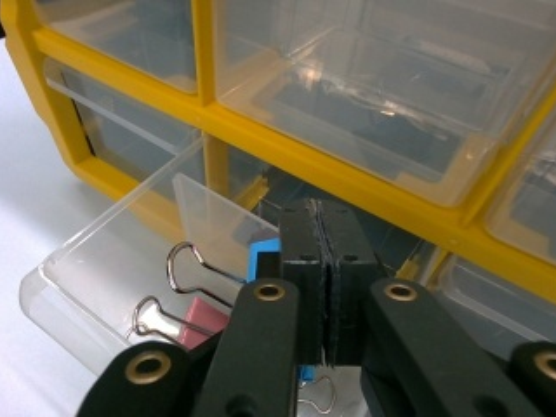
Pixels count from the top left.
- How far does the spot at pixel <496, 296> lie from the point of view of this shot? Answer in centimeters.
- 14.0 cm.
- Give me the depth of the spot at pixel <68, 23>. Answer in centimeters.
- 19.7 cm.
- Please tell me the depth of the spot at pixel <423, 47> as seen from the camera. Answer in centimeters.
- 11.0 cm.
- Which of these two is further from the camera: the spot at pixel <65, 296>, the spot at pixel <218, 52>?
- The spot at pixel <218, 52>.
